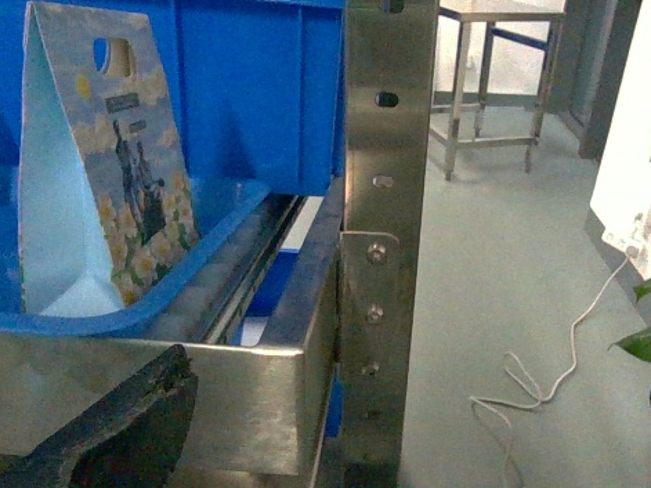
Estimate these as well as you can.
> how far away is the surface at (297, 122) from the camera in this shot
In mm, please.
Close to 468 mm.
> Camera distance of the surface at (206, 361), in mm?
247 mm from the camera.
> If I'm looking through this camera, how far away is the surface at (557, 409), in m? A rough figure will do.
1.26 m.
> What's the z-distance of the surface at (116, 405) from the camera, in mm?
About 84 mm.
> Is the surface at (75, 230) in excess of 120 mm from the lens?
yes
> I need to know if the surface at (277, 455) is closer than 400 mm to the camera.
yes
